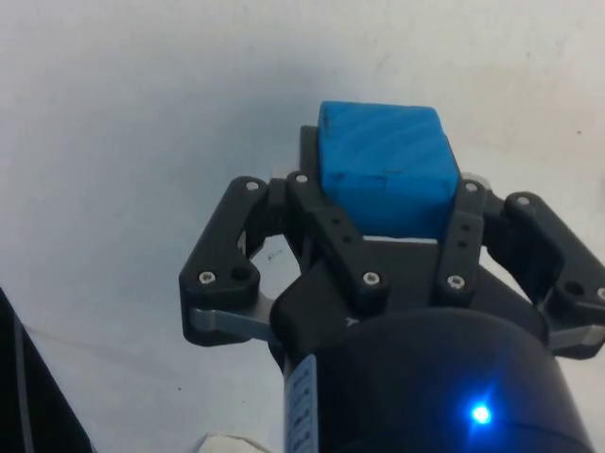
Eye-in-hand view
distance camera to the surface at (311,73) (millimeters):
340
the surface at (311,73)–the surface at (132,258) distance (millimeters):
210
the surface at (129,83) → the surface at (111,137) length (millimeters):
43
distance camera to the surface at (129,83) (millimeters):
348
